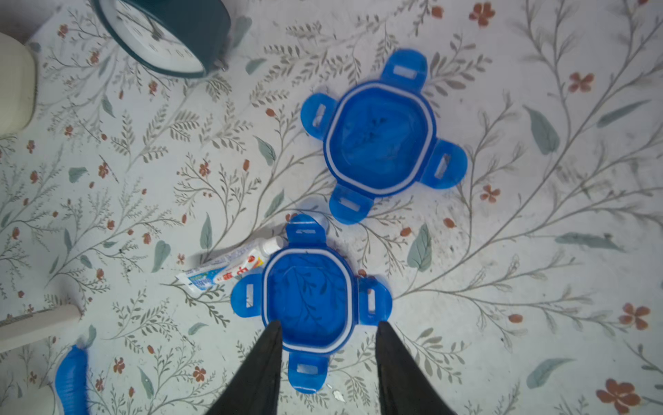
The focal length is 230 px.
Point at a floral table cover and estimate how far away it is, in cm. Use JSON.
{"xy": [153, 169], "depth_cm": 25.2}
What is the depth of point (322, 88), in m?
0.206
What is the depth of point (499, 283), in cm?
16.5
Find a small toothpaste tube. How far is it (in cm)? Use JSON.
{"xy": [249, 257], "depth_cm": 19.6}
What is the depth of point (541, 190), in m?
0.161
